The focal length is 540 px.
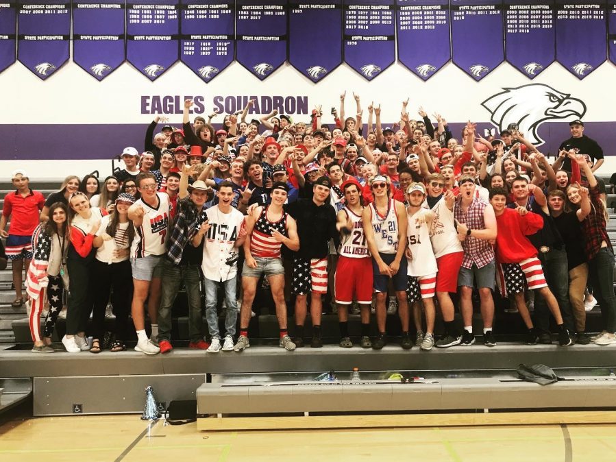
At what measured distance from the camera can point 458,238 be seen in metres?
5.39

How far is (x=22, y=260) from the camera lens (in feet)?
22.3

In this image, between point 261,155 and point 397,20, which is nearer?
point 261,155

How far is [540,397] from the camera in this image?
4876 mm

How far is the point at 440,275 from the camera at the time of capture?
5.38 m

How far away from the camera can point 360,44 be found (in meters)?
11.6

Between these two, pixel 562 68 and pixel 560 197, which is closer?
pixel 560 197

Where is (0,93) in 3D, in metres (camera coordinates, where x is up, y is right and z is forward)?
(2.88, -6.46, 11.35)

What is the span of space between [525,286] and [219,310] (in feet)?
10.7

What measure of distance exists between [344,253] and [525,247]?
5.98ft

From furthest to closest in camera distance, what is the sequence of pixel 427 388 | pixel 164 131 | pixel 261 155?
pixel 164 131
pixel 261 155
pixel 427 388

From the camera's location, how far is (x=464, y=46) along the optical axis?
38.2 ft

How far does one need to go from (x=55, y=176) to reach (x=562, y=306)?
33.2 ft

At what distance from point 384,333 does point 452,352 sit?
0.68 metres

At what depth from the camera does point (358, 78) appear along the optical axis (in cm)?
1168

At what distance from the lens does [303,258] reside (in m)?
5.46

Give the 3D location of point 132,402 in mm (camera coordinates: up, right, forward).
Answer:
(-1646, -1689, 5206)

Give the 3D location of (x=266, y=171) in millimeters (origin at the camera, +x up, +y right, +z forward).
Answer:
(679, -471, 6199)

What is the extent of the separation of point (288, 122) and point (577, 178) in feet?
16.3

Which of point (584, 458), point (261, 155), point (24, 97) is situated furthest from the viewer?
point (24, 97)

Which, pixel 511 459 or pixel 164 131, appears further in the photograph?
pixel 164 131

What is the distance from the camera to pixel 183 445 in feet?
14.6

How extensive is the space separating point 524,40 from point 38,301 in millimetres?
10757
